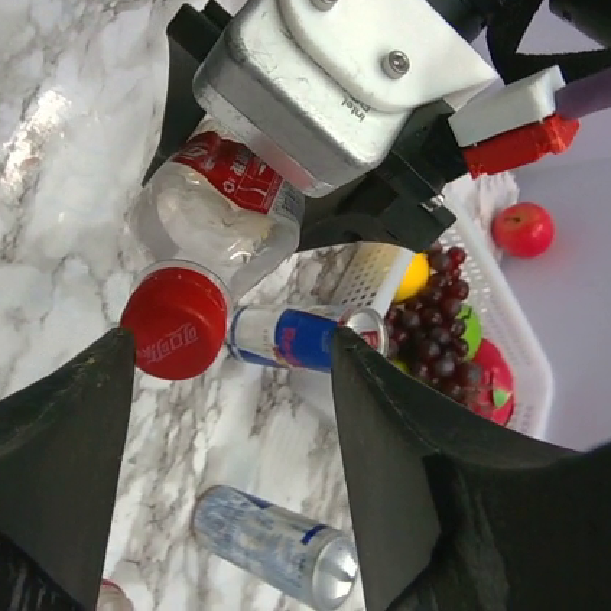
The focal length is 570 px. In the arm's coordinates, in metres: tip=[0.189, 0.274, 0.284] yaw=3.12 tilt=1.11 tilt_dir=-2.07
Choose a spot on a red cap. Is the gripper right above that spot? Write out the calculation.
Red cap: at (174, 315)
Spot straight below the gripper: (204, 340)
Error right in the picture ≈ -0.008 m
Error up in the picture ≈ 0.007 m
Picture right, in the arm's axes = (cos(yaw), sin(yaw)) = (cos(3.12), sin(3.12)) = (-1.000, 0.022)
Picture up, in the arm's axes = (-sin(yaw), cos(yaw)) = (-0.022, -1.000)
Move = error right × picture right + error up × picture up = -0.008 × (-1.000, 0.022) + 0.007 × (-0.022, -1.000) = (0.008, -0.007) m
Target = tip + move = (0.189, 0.274) + (0.008, -0.007) = (0.197, 0.267) m
Length of the move = √(0.008² + (-0.007)²) = 0.011 m
Lined up (within 0.02 m)? 0.011 < 0.02, so yes
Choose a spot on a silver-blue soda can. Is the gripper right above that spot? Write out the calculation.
Silver-blue soda can: at (302, 556)
Spot straight below the gripper: (204, 340)
Error right in the picture ≈ 0.184 m
Error up in the picture ≈ -0.161 m
Picture right, in the arm's axes = (cos(yaw), sin(yaw)) = (cos(3.12), sin(3.12)) = (-1.000, 0.022)
Picture up, in the arm's axes = (-sin(yaw), cos(yaw)) = (-0.022, -1.000)
Move = error right × picture right + error up × picture up = 0.184 × (-1.000, 0.022) + (-0.161) × (-0.022, -1.000) = (-0.180, 0.165) m
Target = tip + move = (0.189, 0.274) + (-0.180, 0.165) = (0.009, 0.439) m
Length of the move = √((-0.180)² + 0.165²) = 0.244 m
Lined up (within 0.02 m)? 0.244 ≥ 0.02, so no
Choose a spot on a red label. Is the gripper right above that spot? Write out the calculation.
Red label: at (226, 162)
Spot straight below the gripper: (204, 340)
Error right in the picture ≈ 0.036 m
Error up in the picture ≈ 0.062 m
Picture right, in the arm's axes = (cos(yaw), sin(yaw)) = (cos(3.12), sin(3.12)) = (-1.000, 0.022)
Picture up, in the arm's axes = (-sin(yaw), cos(yaw)) = (-0.022, -1.000)
Move = error right × picture right + error up × picture up = 0.036 × (-1.000, 0.022) + 0.062 × (-0.022, -1.000) = (-0.037, -0.061) m
Target = tip + move = (0.189, 0.274) + (-0.037, -0.061) = (0.152, 0.213) m
Length of the move = √((-0.037)² + (-0.061)²) = 0.071 m
Lined up (within 0.02 m)? 0.071 ≥ 0.02, so no
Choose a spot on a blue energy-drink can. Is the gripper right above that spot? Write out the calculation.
Blue energy-drink can: at (267, 335)
Spot straight below the gripper: (204, 340)
Error right in the picture ≈ 0.214 m
Error up in the picture ≈ -0.019 m
Picture right, in the arm's axes = (cos(yaw), sin(yaw)) = (cos(3.12), sin(3.12)) = (-1.000, 0.022)
Picture up, in the arm's axes = (-sin(yaw), cos(yaw)) = (-0.022, -1.000)
Move = error right × picture right + error up × picture up = 0.214 × (-1.000, 0.022) + (-0.019) × (-0.022, -1.000) = (-0.214, 0.024) m
Target = tip + move = (0.189, 0.274) + (-0.214, 0.024) = (-0.025, 0.298) m
Length of the move = √((-0.214)² + 0.024²) = 0.215 m
Lined up (within 0.02 m)? 0.215 ≥ 0.02, so no
